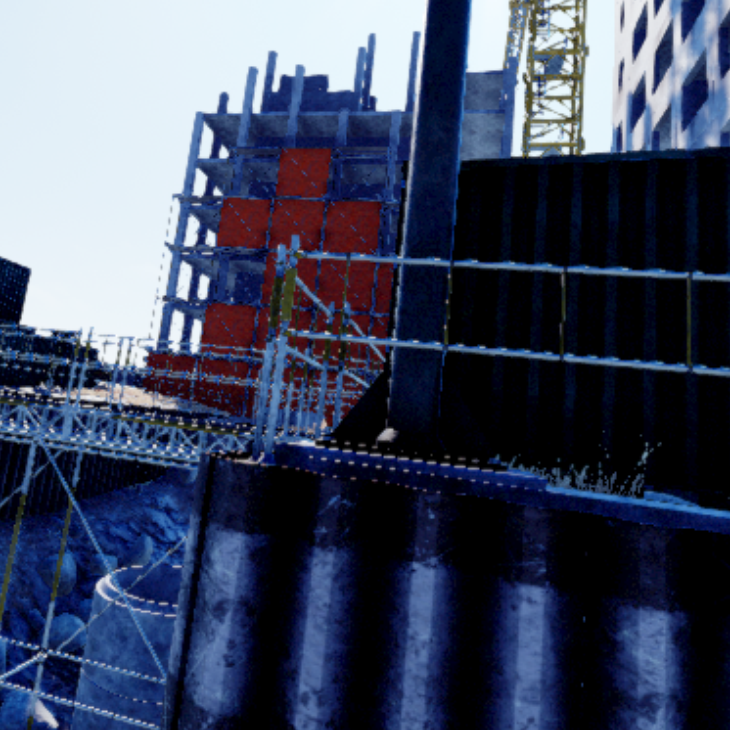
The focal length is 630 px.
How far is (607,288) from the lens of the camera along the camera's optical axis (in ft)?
16.1

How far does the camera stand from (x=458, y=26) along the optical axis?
4.35m

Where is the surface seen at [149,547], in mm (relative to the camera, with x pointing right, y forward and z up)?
(-7668, 22030, -6262)

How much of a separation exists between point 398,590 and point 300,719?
2.55 feet

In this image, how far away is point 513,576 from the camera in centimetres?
326

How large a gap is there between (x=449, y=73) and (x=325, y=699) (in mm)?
3903

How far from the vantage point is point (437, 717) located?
3.26m

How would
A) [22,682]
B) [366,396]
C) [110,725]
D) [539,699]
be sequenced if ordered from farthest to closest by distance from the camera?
[22,682] → [110,725] → [366,396] → [539,699]

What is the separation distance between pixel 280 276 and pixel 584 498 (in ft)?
7.02

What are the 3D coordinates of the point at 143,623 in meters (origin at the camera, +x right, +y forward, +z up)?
(-4.27, 12.07, -4.82)

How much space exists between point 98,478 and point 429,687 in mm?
23543

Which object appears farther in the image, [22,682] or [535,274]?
[22,682]

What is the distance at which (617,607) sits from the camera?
10.6ft

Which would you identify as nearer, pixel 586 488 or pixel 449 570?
pixel 449 570

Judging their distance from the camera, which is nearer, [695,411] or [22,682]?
[695,411]

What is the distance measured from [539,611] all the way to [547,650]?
0.57 ft

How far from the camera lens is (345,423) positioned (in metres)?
4.27

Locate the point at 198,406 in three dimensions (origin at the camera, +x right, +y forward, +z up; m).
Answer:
(-10.82, 39.53, -2.46)

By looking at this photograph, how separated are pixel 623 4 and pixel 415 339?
143ft

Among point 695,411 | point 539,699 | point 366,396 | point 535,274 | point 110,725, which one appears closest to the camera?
point 539,699

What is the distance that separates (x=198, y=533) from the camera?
144 inches

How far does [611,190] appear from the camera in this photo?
4989mm

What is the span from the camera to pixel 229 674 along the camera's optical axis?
133 inches
